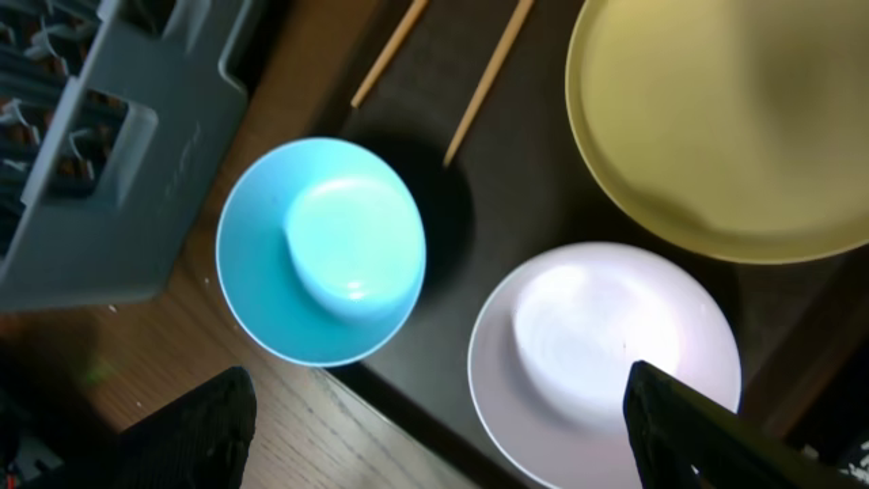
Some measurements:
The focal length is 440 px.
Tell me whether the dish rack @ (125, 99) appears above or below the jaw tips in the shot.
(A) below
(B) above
(B)

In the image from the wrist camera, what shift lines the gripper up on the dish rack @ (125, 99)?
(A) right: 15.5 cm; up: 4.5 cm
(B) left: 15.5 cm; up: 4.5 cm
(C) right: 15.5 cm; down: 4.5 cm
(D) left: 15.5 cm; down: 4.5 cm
(B)

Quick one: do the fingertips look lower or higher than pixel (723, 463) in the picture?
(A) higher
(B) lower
(A)

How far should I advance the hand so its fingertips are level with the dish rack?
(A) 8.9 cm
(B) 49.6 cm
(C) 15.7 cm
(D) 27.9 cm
(C)

